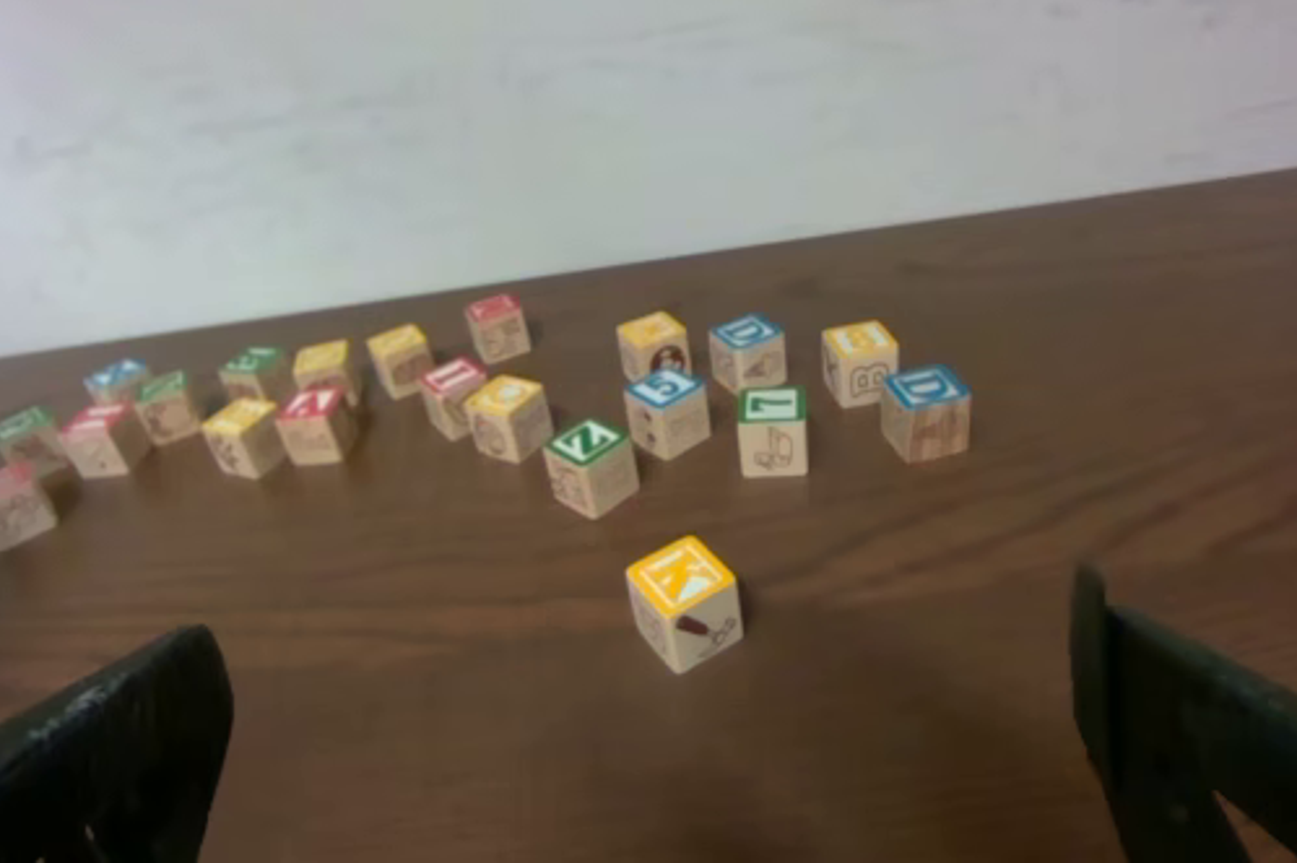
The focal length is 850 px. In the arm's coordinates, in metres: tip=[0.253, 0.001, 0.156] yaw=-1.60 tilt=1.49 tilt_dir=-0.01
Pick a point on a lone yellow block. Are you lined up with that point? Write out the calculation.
Lone yellow block: at (684, 601)
Spot straight below the gripper: below the picture
Offset right in the picture ≈ -0.005 m
Offset up in the picture ≈ 0.153 m
Picture right, in the arm's axes = (cos(yaw), sin(yaw)) = (cos(-1.60), sin(-1.60)) = (-0.029, -1.000)
Picture up, in the arm's axes = (-sin(yaw), cos(yaw)) = (1.000, -0.029)
Move = offset right * picture right + offset up * picture up = -0.005 * (-0.029, -1.000) + 0.153 * (1.000, -0.029) = (0.153, 0.001) m
New position = tip + move = (0.253, 0.001) + (0.153, 0.001) = (0.406, 0.002) m
Distance to move = sqrt(0.153^2 + 0.001^2) = 0.153 m
Lined up (within 0.02 m)? 0.153 >= 0.02, so no
